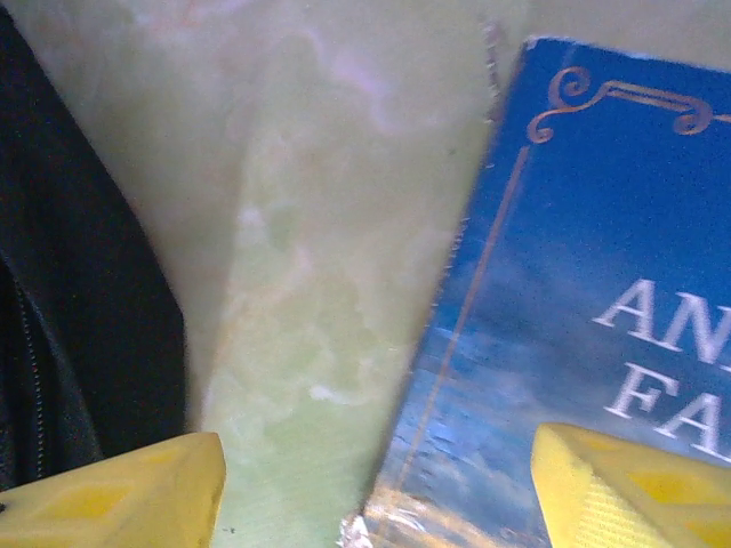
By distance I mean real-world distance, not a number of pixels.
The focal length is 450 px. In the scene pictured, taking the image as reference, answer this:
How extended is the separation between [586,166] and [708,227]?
0.091ft

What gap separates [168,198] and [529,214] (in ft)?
0.40

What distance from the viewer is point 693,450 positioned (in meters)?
0.10

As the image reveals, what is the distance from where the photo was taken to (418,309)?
0.13 metres

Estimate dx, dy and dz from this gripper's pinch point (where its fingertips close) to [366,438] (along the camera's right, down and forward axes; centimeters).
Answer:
(-0.3, 1.7, 5.1)

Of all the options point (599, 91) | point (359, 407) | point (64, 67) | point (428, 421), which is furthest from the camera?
point (64, 67)

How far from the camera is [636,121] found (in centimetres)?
9.4

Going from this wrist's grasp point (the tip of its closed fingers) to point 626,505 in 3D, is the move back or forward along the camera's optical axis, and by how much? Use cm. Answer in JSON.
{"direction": "back", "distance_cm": 3.2}

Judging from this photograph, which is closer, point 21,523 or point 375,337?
point 21,523

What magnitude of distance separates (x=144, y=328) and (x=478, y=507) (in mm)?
118

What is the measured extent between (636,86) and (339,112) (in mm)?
76

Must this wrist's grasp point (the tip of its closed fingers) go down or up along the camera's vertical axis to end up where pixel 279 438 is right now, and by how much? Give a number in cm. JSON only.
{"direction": "down", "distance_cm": 2.1}

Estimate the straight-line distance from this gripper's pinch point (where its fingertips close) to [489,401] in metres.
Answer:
0.04

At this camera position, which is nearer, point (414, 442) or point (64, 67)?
point (414, 442)

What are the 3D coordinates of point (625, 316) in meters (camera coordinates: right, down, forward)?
(0.058, 0.010, 0.100)

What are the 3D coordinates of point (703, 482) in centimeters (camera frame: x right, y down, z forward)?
(5.1, 3.1, 6.7)

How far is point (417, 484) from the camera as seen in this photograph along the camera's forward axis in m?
0.13

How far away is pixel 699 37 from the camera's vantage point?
0.328ft

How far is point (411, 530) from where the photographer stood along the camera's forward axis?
12.9 cm

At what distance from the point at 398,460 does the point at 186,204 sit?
11.0cm

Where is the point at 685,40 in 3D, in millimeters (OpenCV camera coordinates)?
(73, -54, 101)

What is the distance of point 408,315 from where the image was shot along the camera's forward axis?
0.13 metres

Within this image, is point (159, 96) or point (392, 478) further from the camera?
point (159, 96)

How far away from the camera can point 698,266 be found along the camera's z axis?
9.4 cm

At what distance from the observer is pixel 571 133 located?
0.324 ft

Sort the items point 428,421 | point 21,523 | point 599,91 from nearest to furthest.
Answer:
point 21,523
point 599,91
point 428,421

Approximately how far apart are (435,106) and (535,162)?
0.114ft
